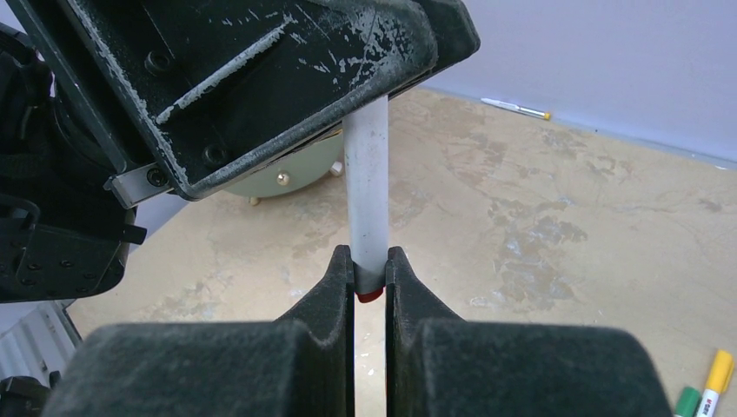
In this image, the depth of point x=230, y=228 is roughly 630 millimetres.
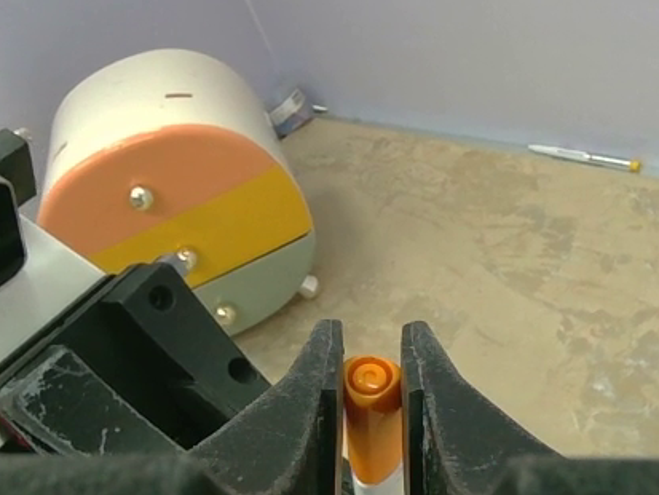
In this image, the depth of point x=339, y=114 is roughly 949 millimetres.
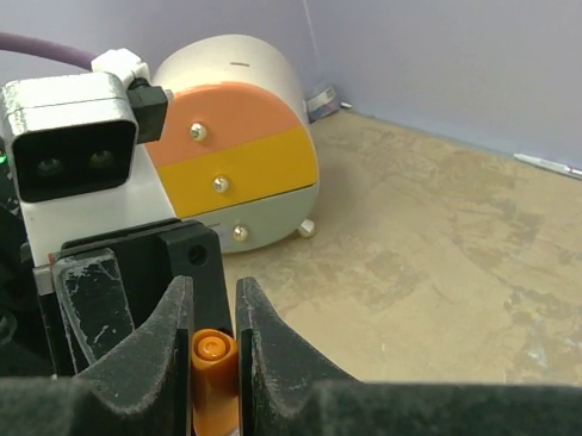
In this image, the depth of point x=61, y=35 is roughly 664 millimetres.
